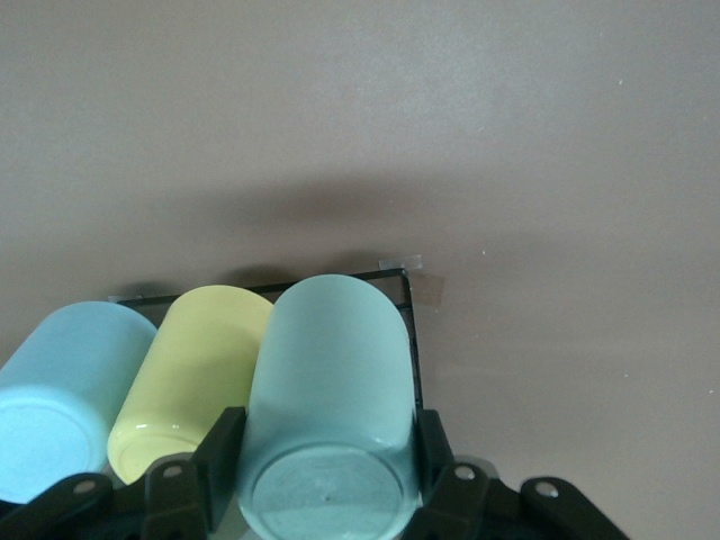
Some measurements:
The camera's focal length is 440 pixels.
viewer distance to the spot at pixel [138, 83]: 283 mm.
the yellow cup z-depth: 183 mm.
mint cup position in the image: [326, 393]
